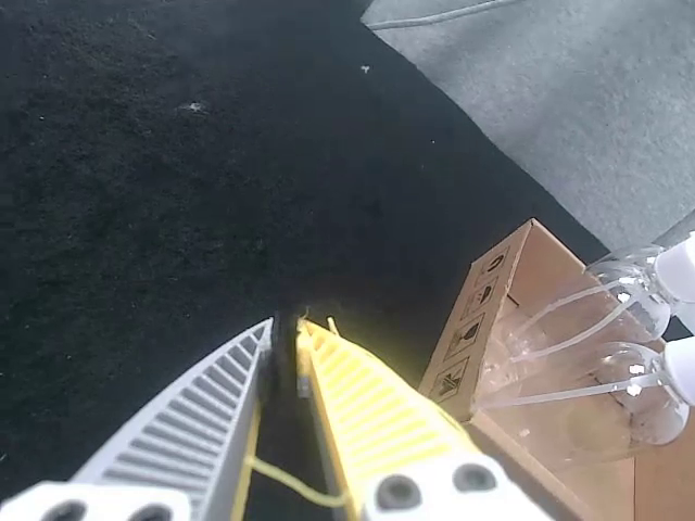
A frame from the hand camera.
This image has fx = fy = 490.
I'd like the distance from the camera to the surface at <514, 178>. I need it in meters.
Depth: 0.424 meters.
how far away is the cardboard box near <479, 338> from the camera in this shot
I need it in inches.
9.1 inches.
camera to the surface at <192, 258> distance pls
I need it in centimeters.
Approximately 21.8 centimeters.
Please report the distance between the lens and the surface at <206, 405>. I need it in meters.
The camera is 0.101 meters from the surface at <206, 405>.
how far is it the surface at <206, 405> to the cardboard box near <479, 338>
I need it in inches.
That's roughly 6.3 inches.
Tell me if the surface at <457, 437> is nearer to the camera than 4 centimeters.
no
